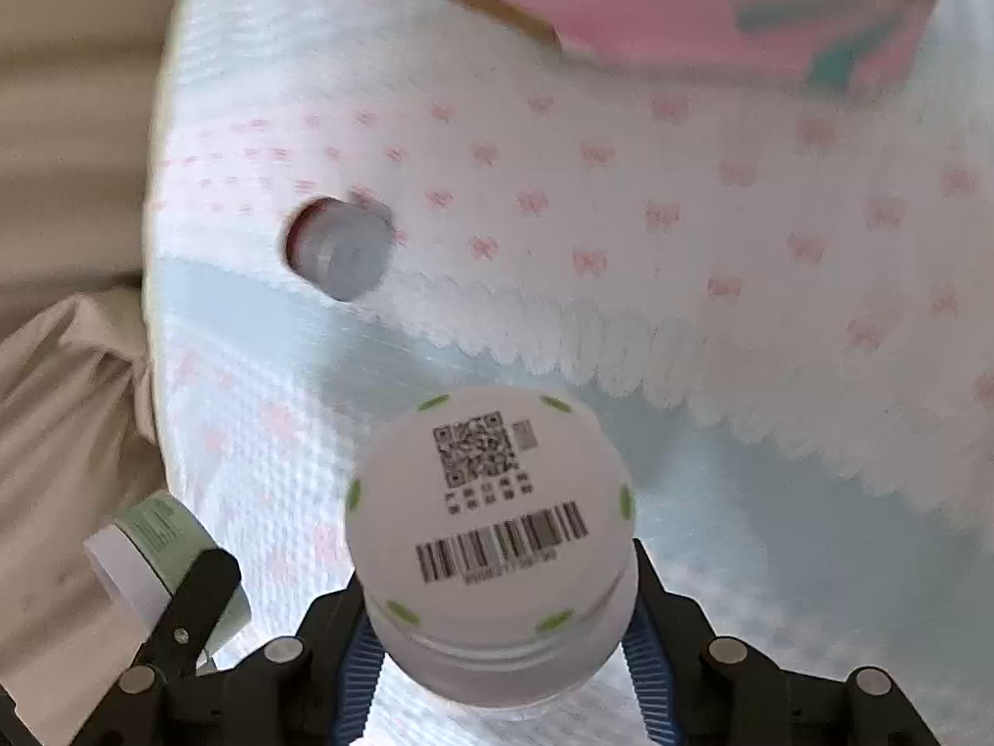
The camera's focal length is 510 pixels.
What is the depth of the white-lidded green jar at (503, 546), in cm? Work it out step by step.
Actual size ≈ 4.4 cm
Edges: (351, 554), (632, 541)
Apparent size = sqrt((632 - 351)^2 + (554 - 541)^2) = 281 px
Depth = focal length * actual size / apparent size = 510 * 4.4 / 281 = 8.0 cm
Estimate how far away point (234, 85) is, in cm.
32.8
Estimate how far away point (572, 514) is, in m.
0.077
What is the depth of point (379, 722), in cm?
44.1
